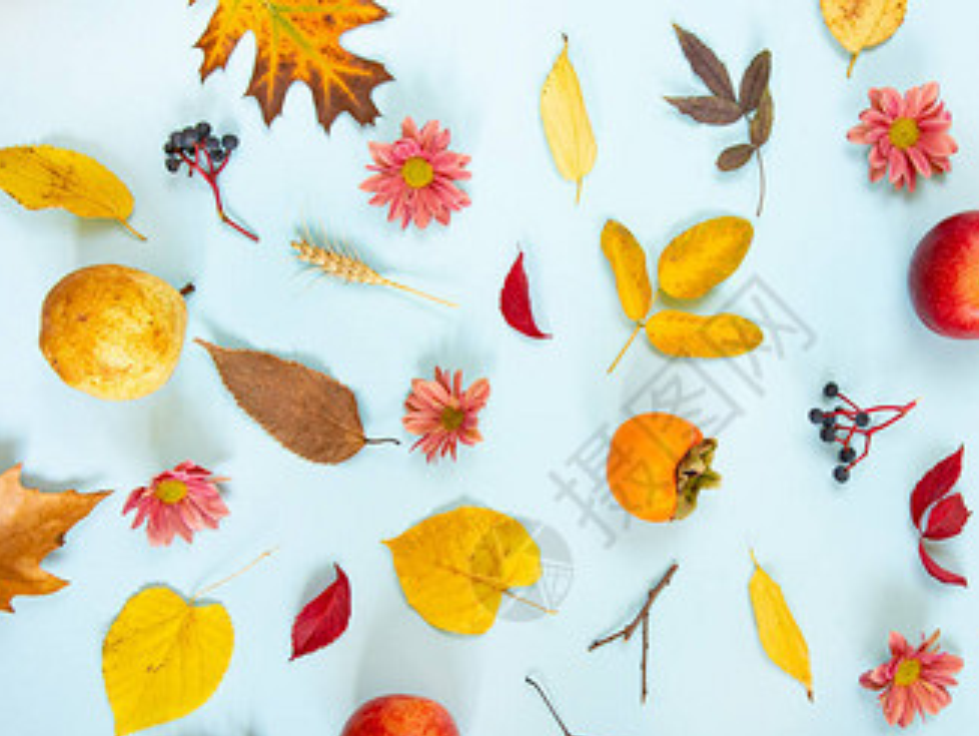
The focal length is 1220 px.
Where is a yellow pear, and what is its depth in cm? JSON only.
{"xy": [112, 331], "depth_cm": 62.3}
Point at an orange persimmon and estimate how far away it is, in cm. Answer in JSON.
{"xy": [659, 467], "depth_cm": 64.7}
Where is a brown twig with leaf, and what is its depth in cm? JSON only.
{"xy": [731, 103], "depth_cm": 66.6}
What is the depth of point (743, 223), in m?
0.656
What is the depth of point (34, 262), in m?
0.671
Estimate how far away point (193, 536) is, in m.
0.660
